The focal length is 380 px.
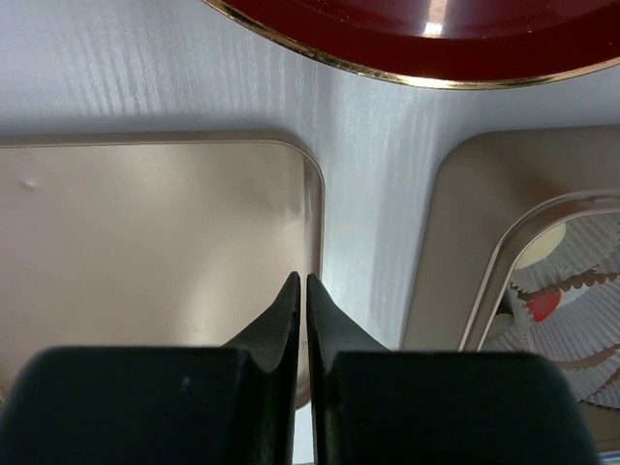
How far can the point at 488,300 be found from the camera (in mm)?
138

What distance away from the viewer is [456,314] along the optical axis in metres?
0.158

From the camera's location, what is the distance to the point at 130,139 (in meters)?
0.143

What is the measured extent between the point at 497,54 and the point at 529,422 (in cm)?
12.9

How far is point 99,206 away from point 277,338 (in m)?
0.115

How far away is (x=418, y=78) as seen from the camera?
11.5 centimetres

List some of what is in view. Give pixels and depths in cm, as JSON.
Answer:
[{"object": "lid", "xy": [145, 242], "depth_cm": 17.1}]

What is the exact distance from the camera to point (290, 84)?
138 millimetres

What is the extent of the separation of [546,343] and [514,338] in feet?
0.088

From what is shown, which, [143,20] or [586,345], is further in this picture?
[586,345]

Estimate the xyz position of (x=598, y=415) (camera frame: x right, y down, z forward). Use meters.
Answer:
(0.188, 0.118, 0.246)

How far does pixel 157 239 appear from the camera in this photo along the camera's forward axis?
171mm

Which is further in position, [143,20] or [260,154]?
[260,154]

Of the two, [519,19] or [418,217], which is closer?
[519,19]

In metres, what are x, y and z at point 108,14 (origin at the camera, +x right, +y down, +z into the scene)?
(-0.064, -0.070, 0.119)

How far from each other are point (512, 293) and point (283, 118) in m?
0.128

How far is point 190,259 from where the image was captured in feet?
0.588

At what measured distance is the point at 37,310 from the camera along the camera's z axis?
0.188 meters
